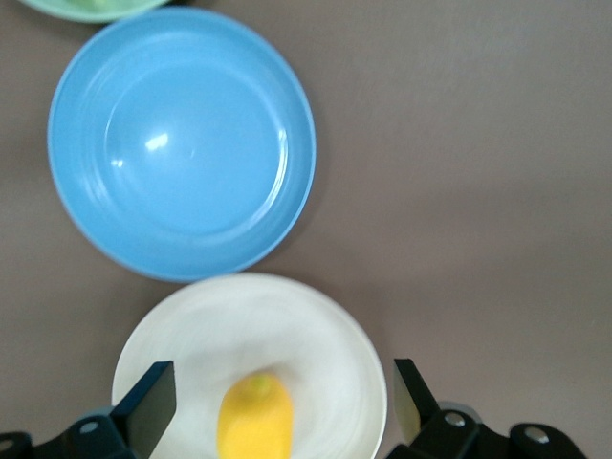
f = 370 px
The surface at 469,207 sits 30.8 cm from the camera.
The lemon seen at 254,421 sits 26.3 cm from the camera.
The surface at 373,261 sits 31.3 cm from the camera.
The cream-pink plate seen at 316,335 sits 30.5 cm from the camera.
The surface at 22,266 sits 30.8 cm from the camera.
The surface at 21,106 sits 28.8 cm from the camera.
